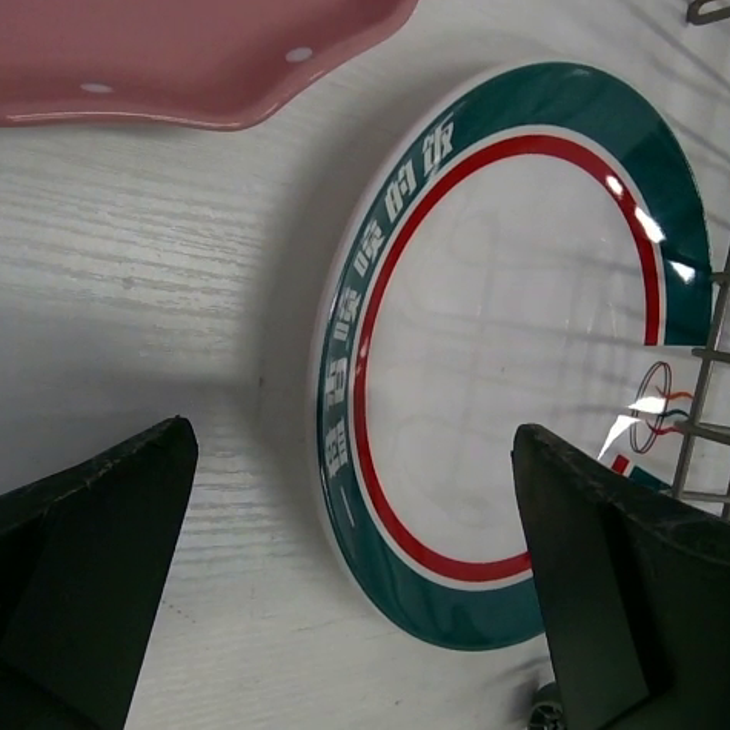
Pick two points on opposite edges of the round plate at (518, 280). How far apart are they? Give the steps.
Real span ≈ 18.7 cm
Edge pixels: (433, 643), (579, 65)
Apparent span = √((579 - 433)² + (643 - 65)²) = 596 px
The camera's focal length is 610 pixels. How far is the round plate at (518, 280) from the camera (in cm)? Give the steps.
Depth = focal length × real span / apparent span = 610 × 18.7 / 596 = 19.1 cm
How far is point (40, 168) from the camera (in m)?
0.126
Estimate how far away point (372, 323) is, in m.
0.174
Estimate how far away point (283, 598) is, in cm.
18.2
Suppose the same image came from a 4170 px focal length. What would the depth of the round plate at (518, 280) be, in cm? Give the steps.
Depth = focal length × real span / apparent span = 4170 × 18.7 / 596 = 130.8 cm
